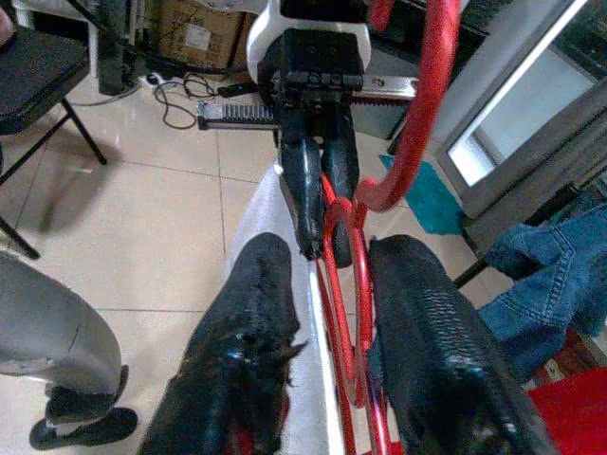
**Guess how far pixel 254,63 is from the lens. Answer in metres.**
0.181 metres

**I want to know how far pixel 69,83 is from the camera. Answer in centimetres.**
88.5 centimetres

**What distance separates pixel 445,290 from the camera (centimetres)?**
6.6 centimetres

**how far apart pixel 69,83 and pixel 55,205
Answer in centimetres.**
32.7 centimetres

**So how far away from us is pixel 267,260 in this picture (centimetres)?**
8.1 centimetres

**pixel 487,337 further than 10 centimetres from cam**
Nope

